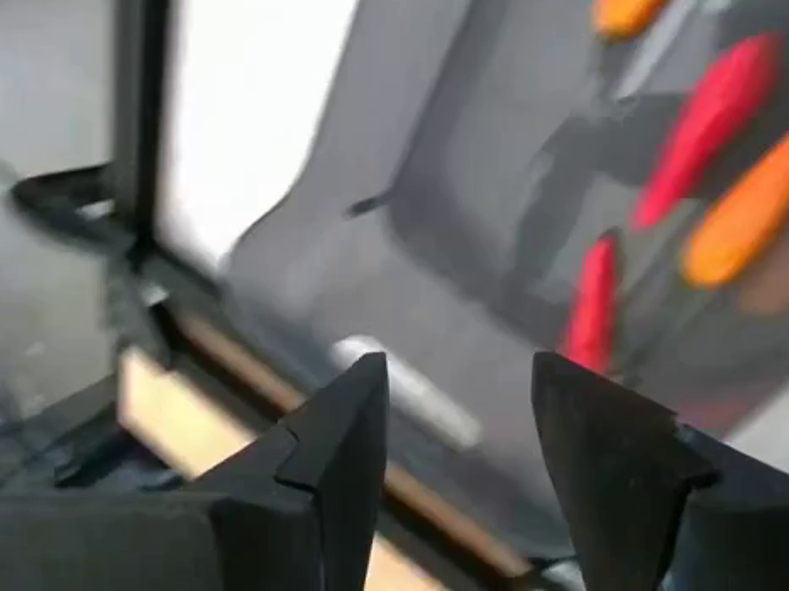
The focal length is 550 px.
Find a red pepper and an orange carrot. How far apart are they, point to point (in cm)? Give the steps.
Red pepper: pixel (732, 90), depth ≈ 15.3 cm
Orange carrot: pixel (742, 220), depth ≈ 16.0 cm
Difference in the image plane ≈ 3.7 cm
Depth difference = 16.0 − 15.3 = 0.7 cm
Straight-line distance = √(difference in the image plane² + depth difference²) = √(3.7² + 0.7²) = 3.8 cm
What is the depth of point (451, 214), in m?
0.223
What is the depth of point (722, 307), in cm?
18.4
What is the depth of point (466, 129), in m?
0.207
